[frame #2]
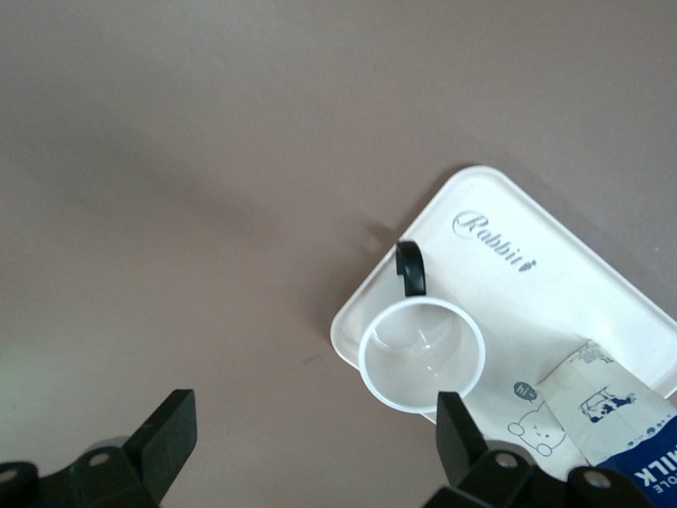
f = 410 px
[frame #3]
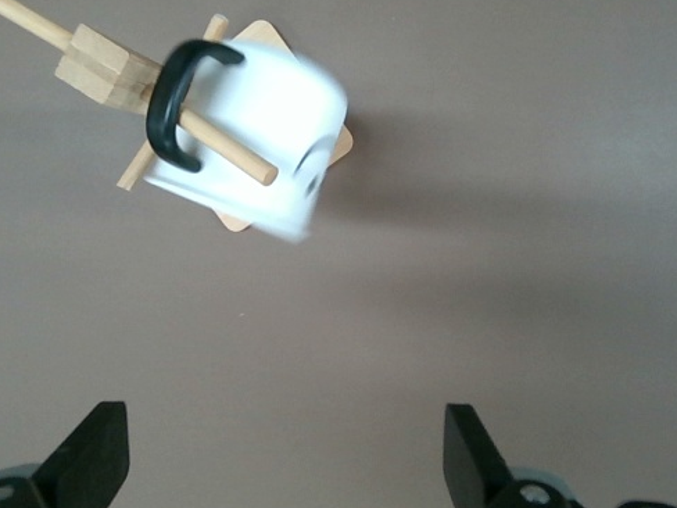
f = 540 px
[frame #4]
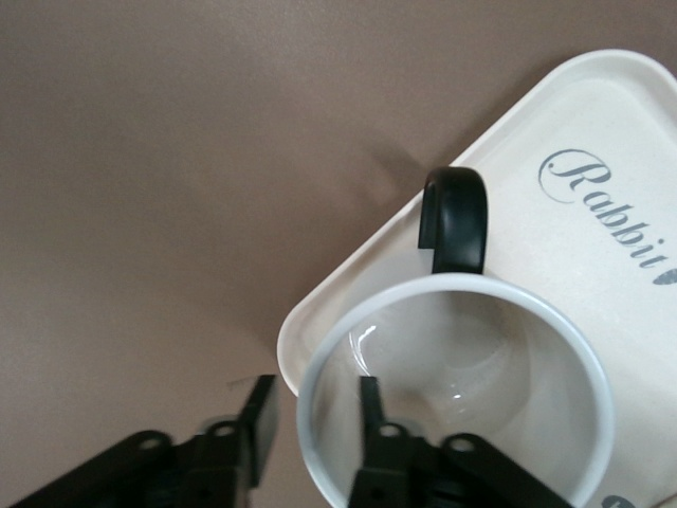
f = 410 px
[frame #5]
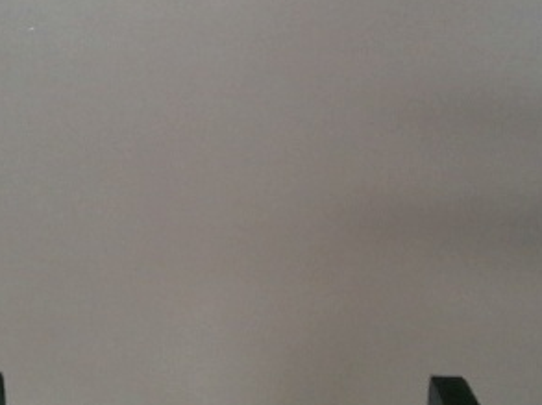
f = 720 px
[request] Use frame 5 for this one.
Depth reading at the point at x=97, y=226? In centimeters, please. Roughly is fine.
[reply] 66 cm
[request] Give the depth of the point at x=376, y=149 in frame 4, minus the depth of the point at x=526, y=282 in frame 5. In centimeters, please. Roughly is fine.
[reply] -46 cm
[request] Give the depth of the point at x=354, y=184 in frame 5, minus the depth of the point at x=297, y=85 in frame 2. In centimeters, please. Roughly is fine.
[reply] 30 cm
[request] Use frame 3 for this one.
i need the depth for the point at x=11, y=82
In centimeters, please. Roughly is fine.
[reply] 55 cm
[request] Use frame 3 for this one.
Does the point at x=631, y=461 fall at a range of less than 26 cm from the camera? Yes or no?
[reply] no
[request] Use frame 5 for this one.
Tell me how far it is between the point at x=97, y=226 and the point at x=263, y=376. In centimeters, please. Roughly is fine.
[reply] 21 cm
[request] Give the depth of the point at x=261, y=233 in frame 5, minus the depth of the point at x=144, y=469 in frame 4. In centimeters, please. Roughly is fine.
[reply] 55 cm
